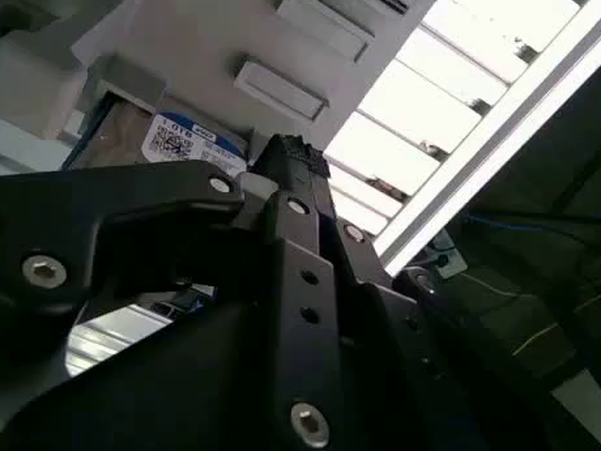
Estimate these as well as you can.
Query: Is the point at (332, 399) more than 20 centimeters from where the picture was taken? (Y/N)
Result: N
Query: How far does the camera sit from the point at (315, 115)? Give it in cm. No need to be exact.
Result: Approximately 31 centimeters
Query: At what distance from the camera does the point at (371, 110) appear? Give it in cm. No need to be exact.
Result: Approximately 33 centimeters
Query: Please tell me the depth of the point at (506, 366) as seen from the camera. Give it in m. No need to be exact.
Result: Approximately 0.11 meters
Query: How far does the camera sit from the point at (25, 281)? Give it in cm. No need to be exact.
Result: Approximately 7 centimeters
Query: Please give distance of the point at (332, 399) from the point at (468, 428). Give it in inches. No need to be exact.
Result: Approximately 1 inch
